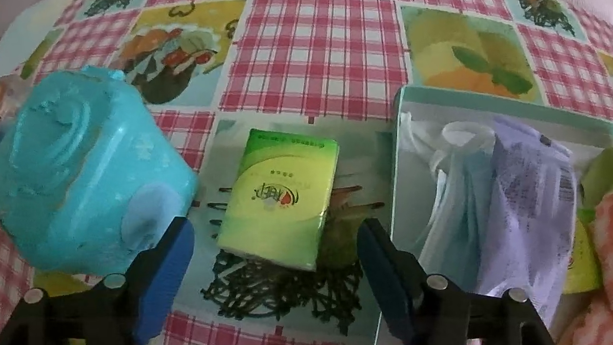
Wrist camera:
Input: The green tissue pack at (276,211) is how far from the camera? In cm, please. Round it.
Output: 13 centimeters
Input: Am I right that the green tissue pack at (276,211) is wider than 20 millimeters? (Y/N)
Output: Y
